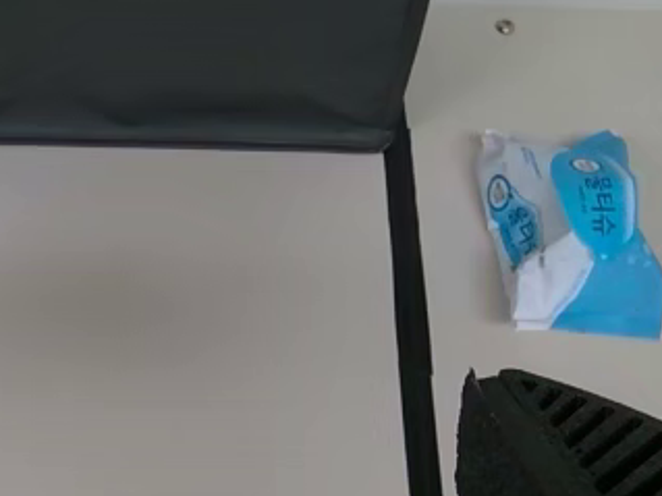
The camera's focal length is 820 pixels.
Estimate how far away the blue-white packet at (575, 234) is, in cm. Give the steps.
True size ≈ 7.8 cm
Endpoints: (498, 255), (636, 218)
Size in pixels = √((636 - 498)² + (255 - 218)²) = 143 px
Distance from the camera = focal length × true size / size in pixels = 820 × 7.8 / 143 = 44.7 cm
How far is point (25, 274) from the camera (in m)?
0.498
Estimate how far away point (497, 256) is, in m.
0.507
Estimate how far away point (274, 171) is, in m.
0.533
